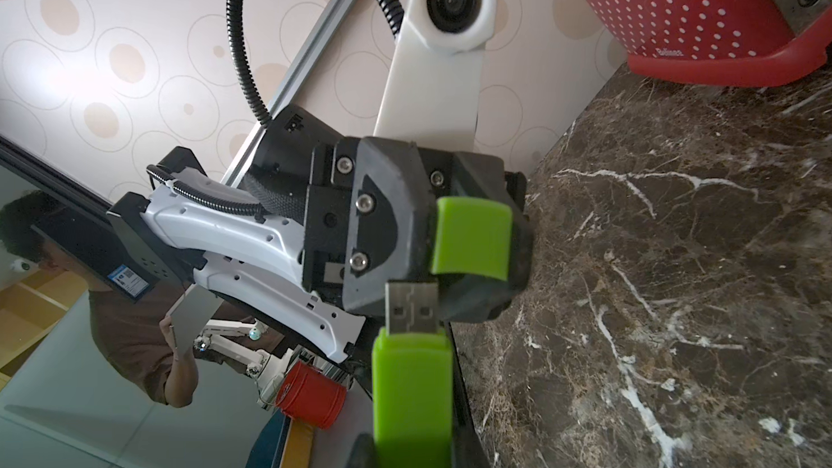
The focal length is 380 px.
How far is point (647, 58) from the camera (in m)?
0.486
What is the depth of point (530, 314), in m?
0.461
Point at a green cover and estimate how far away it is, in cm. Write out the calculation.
Pixel: (411, 357)
Endpoints: (374, 422), (452, 422)
Apparent span = 452 − 374 = 78 px
Real span ≈ 1.8 cm
Depth = focal length × real span / apparent span = 380 × 1.8 / 78 = 8.8 cm
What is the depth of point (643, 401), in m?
0.293
